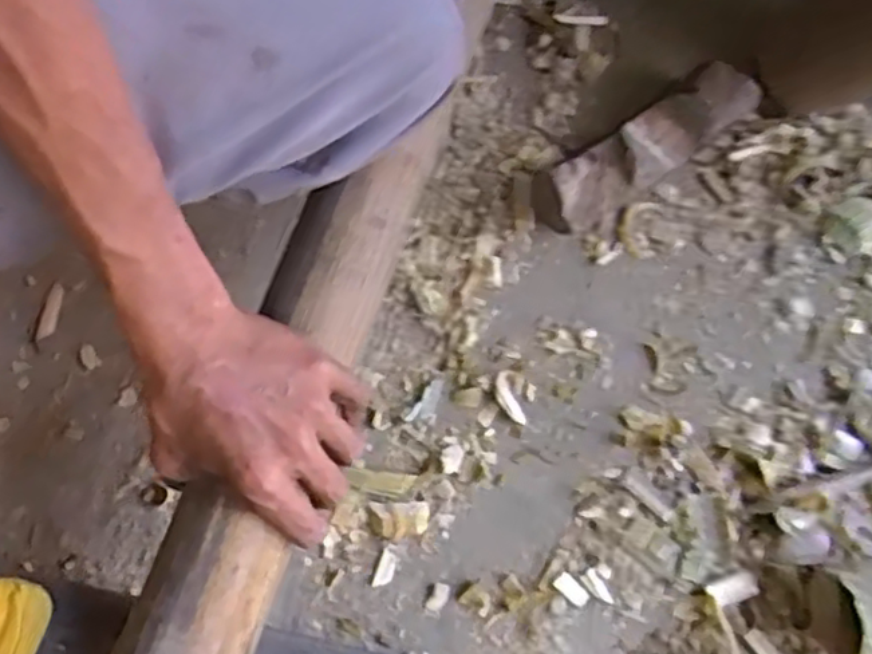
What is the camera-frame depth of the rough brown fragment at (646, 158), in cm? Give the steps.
Edges: (537, 221), (756, 80)
True size across the view: about 17.7 cm
Size in the image = sqrt((756 - 537)^2 + (221 - 80)^2) = 260 px
Focal length: about 850 px
Depth = focal length * true size / size in the image = 850 * 17.7 / 260 = 57.9 cm
